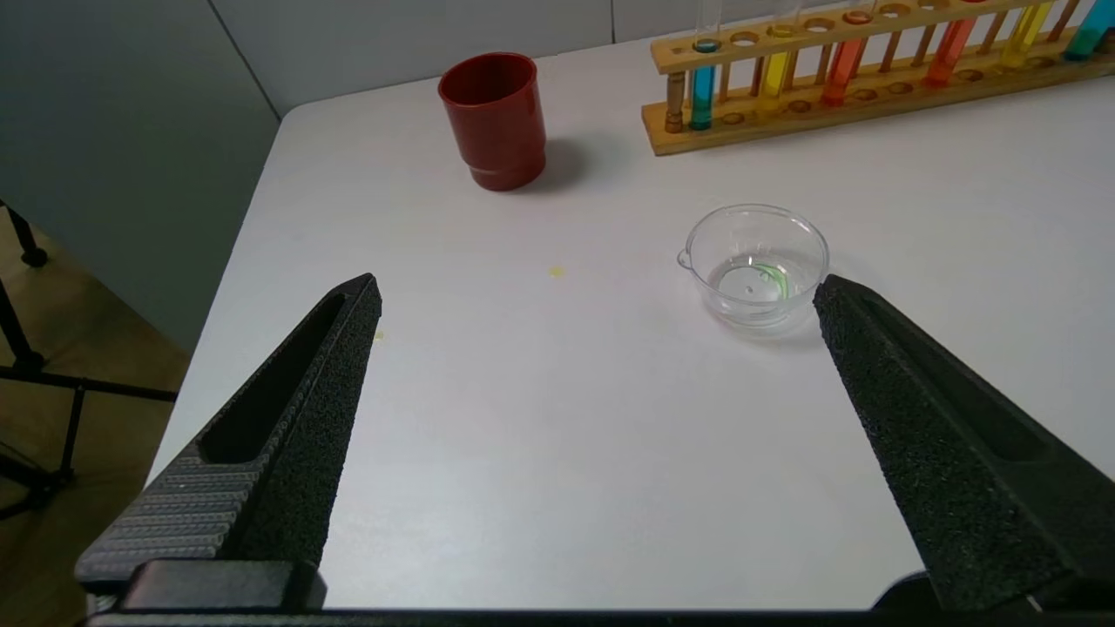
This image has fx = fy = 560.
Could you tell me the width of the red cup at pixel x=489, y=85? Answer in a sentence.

Measured across, the red cup at pixel x=489, y=85 comes to 2.9 in.

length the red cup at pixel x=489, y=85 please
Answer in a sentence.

A ruler laid along the red cup at pixel x=489, y=85 would read about 4.5 in.

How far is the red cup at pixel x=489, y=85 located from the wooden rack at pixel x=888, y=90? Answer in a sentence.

Measured point to point, the red cup at pixel x=489, y=85 and the wooden rack at pixel x=888, y=90 are 13.9 in apart.

